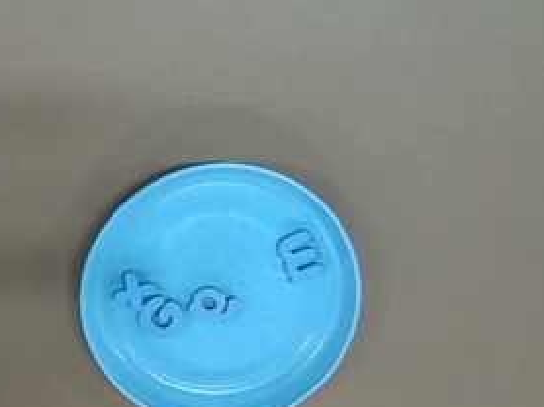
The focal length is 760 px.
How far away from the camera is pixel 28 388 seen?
54.5 cm

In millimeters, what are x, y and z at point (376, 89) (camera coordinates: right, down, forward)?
(70, -77, 537)

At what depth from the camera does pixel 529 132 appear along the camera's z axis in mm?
562

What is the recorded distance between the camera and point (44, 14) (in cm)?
48.9

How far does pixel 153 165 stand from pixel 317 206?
0.382 ft

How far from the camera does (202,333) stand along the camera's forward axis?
55.0 centimetres

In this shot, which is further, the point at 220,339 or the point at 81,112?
the point at 220,339

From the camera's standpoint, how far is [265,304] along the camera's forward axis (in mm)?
554

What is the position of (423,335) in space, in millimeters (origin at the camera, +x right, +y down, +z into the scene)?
(113, 100, 586)

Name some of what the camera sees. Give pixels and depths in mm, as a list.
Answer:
- blue plate (196, 376): 554 mm

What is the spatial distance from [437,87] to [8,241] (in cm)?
31.7

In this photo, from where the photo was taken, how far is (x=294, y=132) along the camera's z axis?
535mm

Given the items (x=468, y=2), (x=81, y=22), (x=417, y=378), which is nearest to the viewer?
(x=81, y=22)

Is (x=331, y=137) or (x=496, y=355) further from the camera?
(x=496, y=355)

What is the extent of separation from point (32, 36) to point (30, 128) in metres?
0.061

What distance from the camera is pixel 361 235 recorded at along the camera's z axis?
1.836 feet

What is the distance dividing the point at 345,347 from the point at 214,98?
199 millimetres

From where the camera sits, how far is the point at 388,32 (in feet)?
1.738
